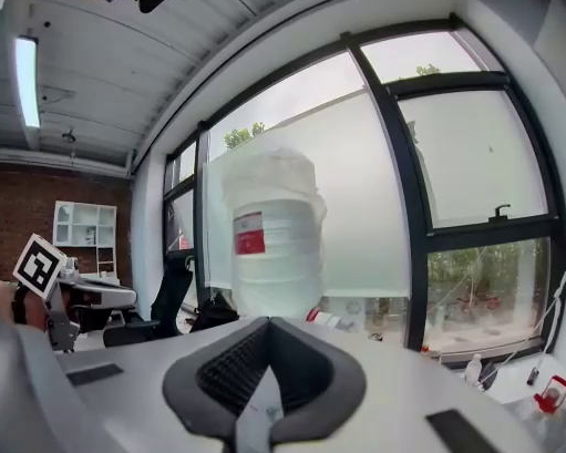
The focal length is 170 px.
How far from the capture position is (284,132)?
1.126 meters

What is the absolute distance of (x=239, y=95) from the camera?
1388mm

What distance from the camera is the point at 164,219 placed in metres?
2.023

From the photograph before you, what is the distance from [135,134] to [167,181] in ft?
3.115

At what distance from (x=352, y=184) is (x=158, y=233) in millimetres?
2373

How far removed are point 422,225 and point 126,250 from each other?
3638 millimetres

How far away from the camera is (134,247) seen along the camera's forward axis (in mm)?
2080

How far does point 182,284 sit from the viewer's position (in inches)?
48.98

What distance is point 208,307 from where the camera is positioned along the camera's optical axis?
112.1 centimetres

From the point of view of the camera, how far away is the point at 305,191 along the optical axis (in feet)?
1.267

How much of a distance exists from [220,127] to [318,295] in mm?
1828

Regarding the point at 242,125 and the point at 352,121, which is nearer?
the point at 352,121

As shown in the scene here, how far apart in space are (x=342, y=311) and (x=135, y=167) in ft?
12.069

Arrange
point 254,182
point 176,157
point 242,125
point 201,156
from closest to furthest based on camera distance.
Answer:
point 254,182 → point 242,125 → point 201,156 → point 176,157

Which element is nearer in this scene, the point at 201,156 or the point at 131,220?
the point at 201,156

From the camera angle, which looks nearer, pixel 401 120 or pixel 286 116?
pixel 401 120

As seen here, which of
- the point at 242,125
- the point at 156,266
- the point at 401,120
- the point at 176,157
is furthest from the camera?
the point at 176,157

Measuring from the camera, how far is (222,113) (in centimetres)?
152.0

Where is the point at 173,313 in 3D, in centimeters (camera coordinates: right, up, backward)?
(-89.8, -71.7, -110.4)

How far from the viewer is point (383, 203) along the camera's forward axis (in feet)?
2.583

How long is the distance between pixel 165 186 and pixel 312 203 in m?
2.490

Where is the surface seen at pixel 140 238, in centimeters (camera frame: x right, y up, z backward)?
(-203.7, -15.4, -191.0)

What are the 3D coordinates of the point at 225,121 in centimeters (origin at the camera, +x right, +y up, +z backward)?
(-58.4, 110.2, -152.1)
